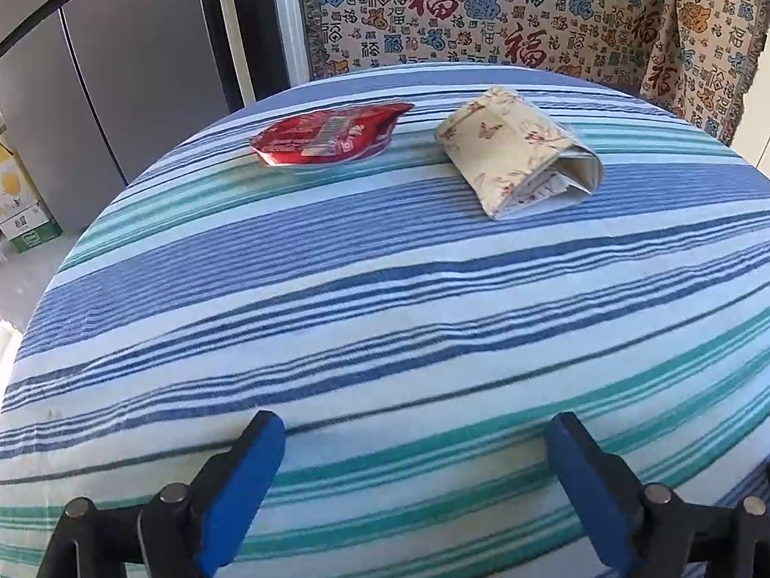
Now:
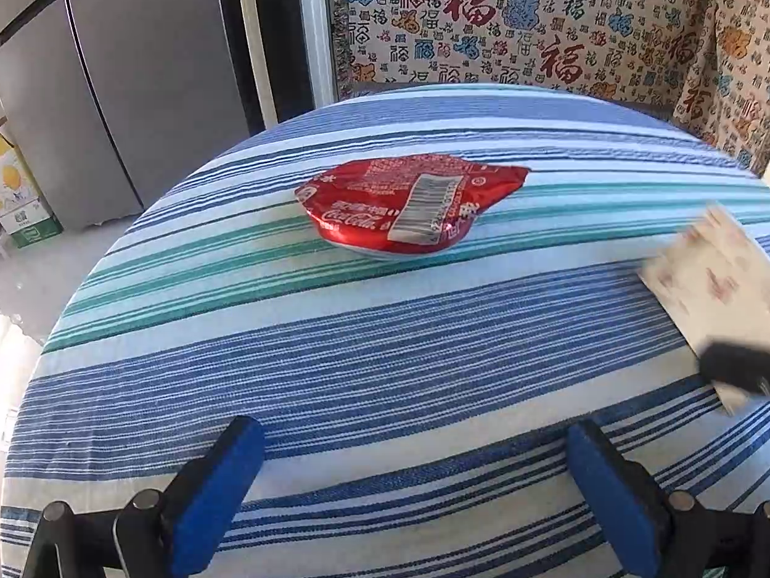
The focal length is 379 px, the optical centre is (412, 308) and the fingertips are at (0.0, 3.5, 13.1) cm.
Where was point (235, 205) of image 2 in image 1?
[213, 160]
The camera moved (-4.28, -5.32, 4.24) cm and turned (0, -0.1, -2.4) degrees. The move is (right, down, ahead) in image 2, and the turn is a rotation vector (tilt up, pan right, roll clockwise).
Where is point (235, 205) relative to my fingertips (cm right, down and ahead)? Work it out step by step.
In image 1: (213, 160)
Lens distortion: too large to triangulate
Estimated depth ≈ 17.4 cm
Right of the camera ≈ -9.1 cm
Down from the camera ≈ -5.3 cm
From the fingertips = (right, down, depth) − fingertips = (-9.1, -5.3, 17.4) − (0.0, 3.5, 13.1) = (-9.1, -8.8, 4.3) cm
Between the fingers? no
